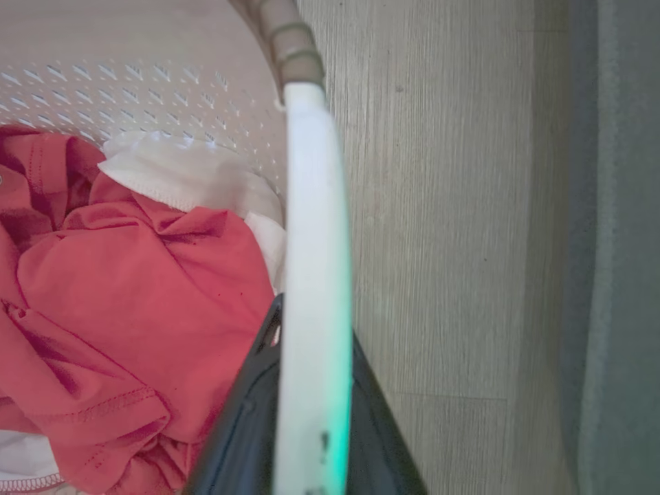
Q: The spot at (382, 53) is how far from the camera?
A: 310 millimetres
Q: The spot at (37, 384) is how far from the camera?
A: 156 millimetres
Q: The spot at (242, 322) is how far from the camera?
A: 186 millimetres
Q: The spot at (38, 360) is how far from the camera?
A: 162 millimetres
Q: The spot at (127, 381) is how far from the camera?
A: 178 millimetres
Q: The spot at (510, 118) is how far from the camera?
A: 300 millimetres
